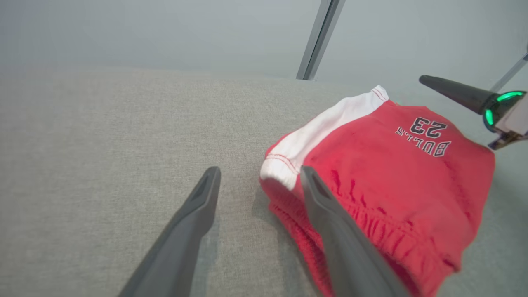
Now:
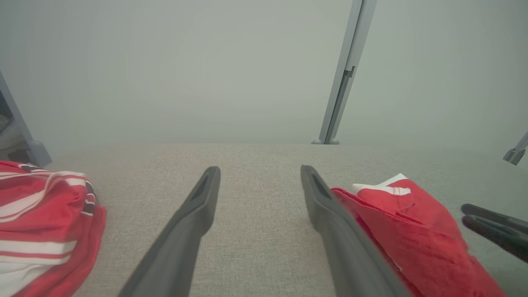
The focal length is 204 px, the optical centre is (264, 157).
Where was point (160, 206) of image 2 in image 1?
[60, 160]
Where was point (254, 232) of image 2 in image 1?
[220, 199]
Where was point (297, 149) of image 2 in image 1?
[276, 81]
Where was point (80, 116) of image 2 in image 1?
out of view
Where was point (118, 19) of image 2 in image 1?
out of view
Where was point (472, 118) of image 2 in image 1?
[451, 67]
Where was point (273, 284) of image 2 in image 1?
[252, 282]
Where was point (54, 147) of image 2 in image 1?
out of view
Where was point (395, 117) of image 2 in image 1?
[380, 58]
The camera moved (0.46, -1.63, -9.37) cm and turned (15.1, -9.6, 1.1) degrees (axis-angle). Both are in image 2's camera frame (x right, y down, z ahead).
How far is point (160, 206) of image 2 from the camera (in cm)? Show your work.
In image 1: (60, 160)
Lens distortion: too large to triangulate
Depth ≈ 26.0 cm
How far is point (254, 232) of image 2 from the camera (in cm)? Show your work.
In image 1: (220, 199)
Lens distortion: small
With the camera's turn undone = (220, 199) rotated by (-15.1, 9.6, -1.1) degrees = (254, 259)
Parallax in y = 259 - 232 = 27 px
Pixels from centre = 259 - 157 = 102 px
Depth = (focal length · move down - pixels from centre · move ahead) / parallax = (204 · (-1.63) - 102 · (-9.37)) / 27 = (-332.52 - (-955.74)) / 27 = 623.22 / 27 = 23.1 cm
